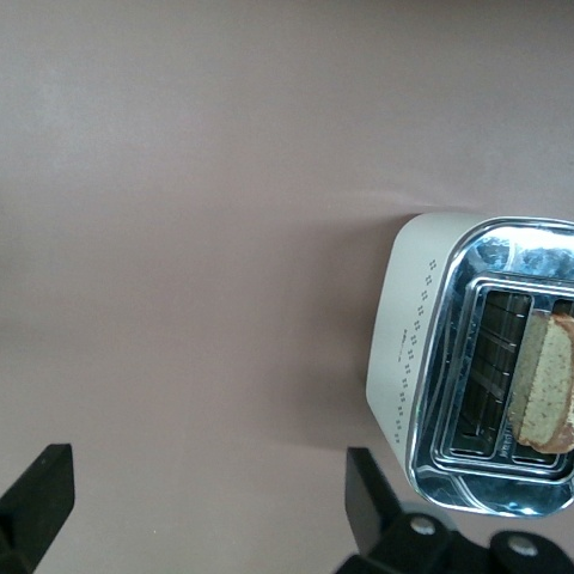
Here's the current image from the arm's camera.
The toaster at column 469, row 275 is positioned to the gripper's right.
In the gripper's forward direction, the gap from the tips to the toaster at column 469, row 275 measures 19.2 cm.
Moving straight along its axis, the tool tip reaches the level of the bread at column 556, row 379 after 16.6 cm.
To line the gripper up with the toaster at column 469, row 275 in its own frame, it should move 18.4 cm to the right and 4.8 cm up.
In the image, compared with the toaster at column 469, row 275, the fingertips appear lower.
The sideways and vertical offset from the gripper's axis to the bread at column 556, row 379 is 23.9 cm to the right and 2.6 cm down.
